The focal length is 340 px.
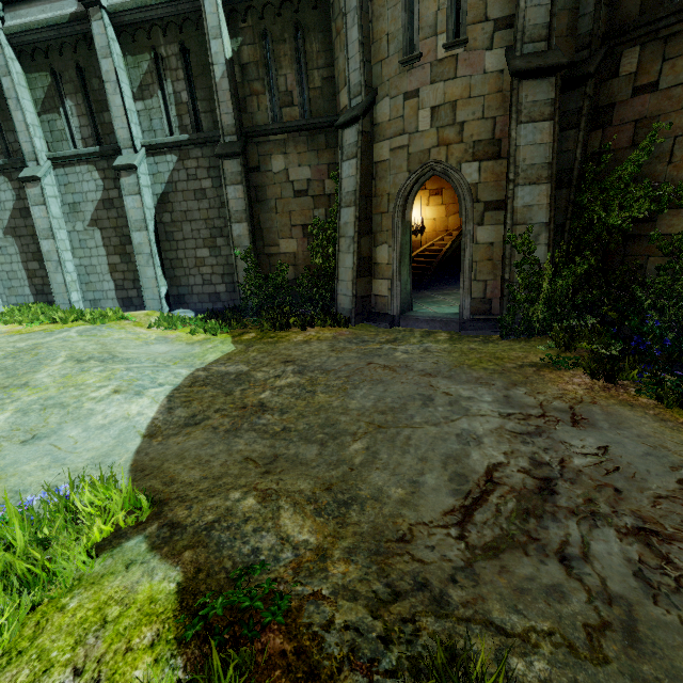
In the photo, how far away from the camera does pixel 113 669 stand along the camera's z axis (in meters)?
1.78

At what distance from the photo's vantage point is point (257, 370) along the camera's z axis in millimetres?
6738

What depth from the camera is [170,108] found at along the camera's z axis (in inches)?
435

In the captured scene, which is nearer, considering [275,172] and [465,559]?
[465,559]

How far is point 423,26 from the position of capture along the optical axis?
7.54m

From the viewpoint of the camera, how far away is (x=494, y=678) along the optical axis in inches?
63.2

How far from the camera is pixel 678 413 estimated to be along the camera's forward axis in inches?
169

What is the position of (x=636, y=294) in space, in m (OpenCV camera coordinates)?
(5.90, -0.95, 6.83)

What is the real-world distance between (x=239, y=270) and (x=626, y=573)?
11323mm

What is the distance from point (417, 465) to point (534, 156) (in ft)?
22.5

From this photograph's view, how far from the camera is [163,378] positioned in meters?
6.09

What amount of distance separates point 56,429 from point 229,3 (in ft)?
40.0

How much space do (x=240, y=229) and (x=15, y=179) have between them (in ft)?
29.5

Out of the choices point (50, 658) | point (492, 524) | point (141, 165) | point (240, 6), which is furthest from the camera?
point (141, 165)

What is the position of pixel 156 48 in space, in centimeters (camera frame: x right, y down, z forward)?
(-573, -907, 1057)

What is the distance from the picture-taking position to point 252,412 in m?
5.07

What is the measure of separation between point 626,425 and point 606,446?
2.10 ft

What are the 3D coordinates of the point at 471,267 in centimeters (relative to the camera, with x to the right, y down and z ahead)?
(311, -178, 820)

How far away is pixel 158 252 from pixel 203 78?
5.68 metres

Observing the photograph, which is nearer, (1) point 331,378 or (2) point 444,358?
(1) point 331,378

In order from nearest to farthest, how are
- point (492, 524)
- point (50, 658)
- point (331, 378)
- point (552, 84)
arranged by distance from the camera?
point (50, 658)
point (492, 524)
point (331, 378)
point (552, 84)

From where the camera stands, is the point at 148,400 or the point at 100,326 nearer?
the point at 148,400

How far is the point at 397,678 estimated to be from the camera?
171cm
